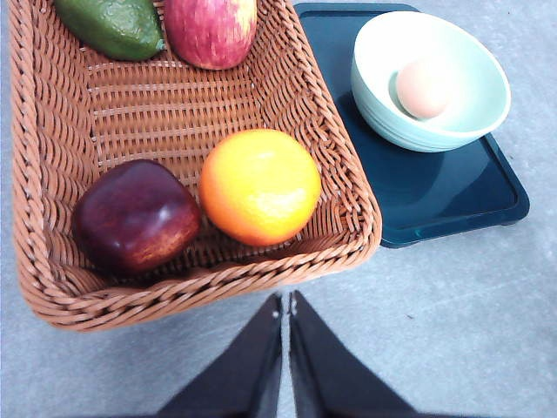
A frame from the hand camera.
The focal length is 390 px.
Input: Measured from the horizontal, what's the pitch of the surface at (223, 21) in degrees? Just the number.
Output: 60
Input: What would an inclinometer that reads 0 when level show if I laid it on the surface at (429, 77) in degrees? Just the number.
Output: 25
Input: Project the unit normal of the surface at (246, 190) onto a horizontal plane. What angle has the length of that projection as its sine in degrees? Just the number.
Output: 22
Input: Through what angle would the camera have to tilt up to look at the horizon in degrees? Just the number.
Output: 61
